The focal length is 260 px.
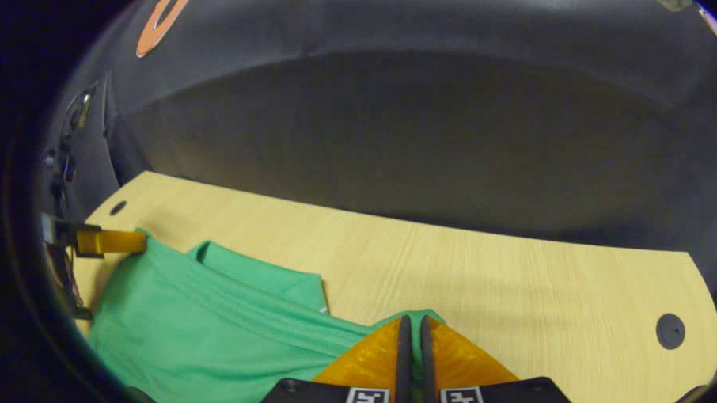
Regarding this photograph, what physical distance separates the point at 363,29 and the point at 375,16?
0.63 inches

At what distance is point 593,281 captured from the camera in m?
0.141

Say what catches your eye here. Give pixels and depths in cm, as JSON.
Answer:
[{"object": "shirt", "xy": [217, 337], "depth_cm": 14.4}]

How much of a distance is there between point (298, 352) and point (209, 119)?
1.012 ft

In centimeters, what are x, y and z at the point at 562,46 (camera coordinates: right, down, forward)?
(13.5, -13.1, 10.3)

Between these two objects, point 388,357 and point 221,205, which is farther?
point 221,205

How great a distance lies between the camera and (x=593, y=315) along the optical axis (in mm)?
113

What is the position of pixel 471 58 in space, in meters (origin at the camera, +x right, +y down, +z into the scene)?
(0.074, -0.118, 0.142)

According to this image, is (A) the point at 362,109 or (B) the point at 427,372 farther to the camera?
(A) the point at 362,109

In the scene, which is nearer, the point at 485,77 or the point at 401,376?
the point at 401,376

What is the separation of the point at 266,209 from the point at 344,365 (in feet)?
0.771

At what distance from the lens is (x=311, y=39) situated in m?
0.173

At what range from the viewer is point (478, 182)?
0.669 feet

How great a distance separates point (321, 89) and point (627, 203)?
0.322 m

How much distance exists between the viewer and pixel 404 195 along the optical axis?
24.2 centimetres

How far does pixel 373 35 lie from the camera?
0.512ft

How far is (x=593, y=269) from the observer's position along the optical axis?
0.497 ft

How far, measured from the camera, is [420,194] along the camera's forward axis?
23.4 centimetres
